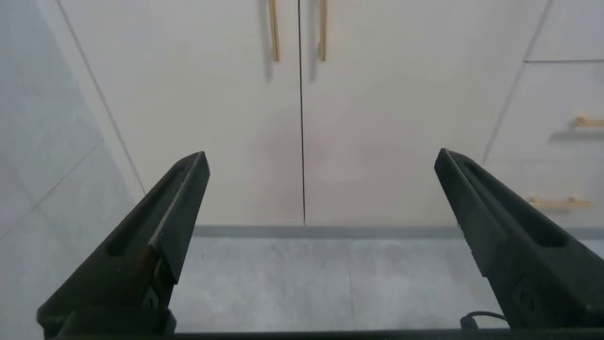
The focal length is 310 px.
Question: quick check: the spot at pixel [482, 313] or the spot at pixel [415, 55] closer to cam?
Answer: the spot at pixel [415, 55]

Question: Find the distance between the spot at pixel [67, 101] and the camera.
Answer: 591mm

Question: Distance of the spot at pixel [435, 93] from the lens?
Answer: 600mm

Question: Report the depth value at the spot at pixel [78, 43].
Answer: 564mm

